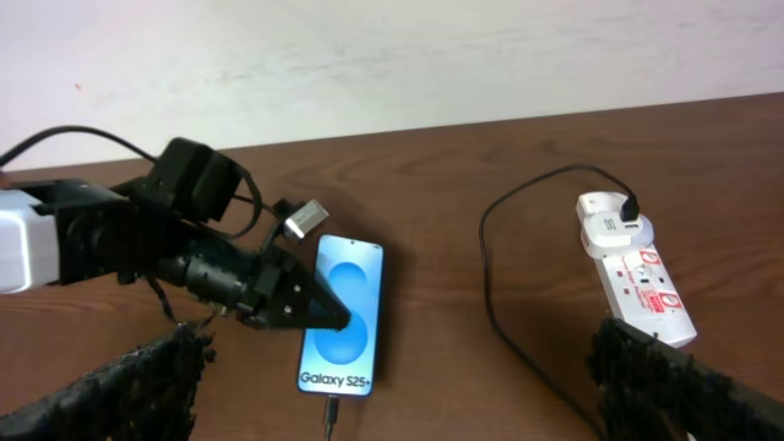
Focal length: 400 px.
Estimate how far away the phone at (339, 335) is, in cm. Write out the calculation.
Actual size ≈ 14.9 cm
Edges: (333, 393), (351, 238)
Apparent size = √((351 − 333)² + (393 − 238)²) = 156 px
Distance = focal length × actual size / apparent size = 400 × 14.9 / 156 = 38.2 cm
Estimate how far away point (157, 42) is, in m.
0.61
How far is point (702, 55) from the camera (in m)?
0.58
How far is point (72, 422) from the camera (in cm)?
6.0
